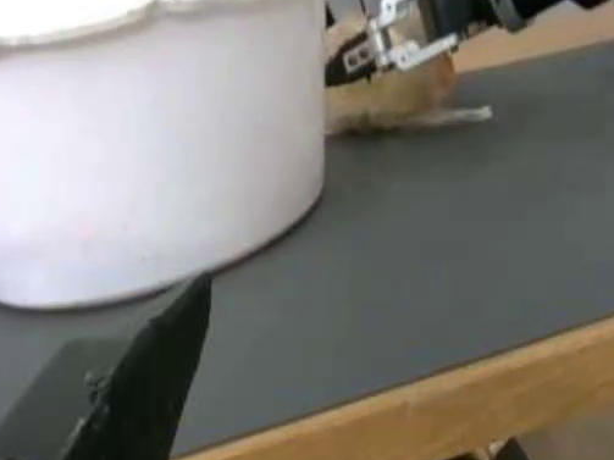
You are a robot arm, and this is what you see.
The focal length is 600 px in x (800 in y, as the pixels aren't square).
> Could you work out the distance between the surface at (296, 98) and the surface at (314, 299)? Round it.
8 cm
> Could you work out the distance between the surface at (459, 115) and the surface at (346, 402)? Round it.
26 cm
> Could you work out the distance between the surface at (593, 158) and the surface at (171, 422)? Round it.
29 cm
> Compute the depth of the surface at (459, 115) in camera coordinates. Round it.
41 cm
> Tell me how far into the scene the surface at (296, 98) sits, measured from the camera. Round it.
29 cm
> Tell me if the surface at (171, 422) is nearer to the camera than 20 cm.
yes
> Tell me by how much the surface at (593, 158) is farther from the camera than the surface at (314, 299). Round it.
7 cm
